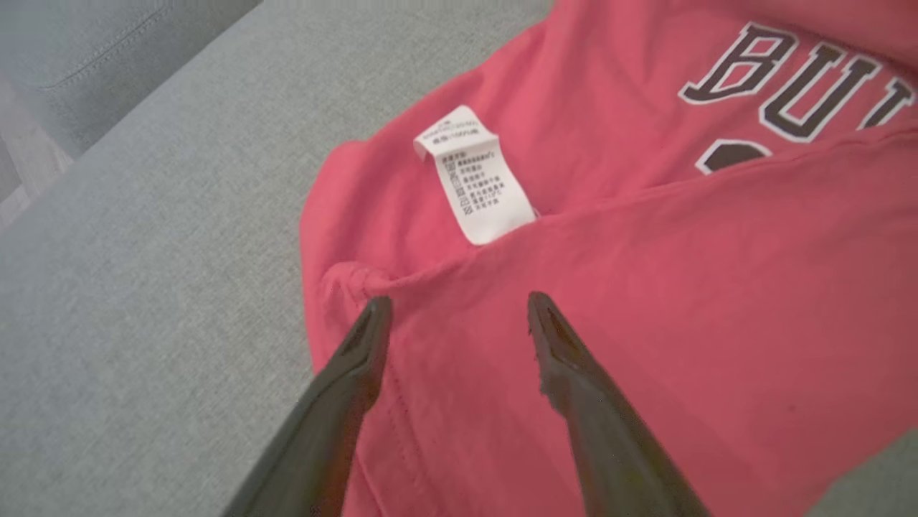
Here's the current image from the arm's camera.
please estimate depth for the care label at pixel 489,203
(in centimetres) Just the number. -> 12.1
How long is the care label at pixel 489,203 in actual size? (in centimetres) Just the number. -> 4.7
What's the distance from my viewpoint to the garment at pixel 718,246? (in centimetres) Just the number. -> 12.4
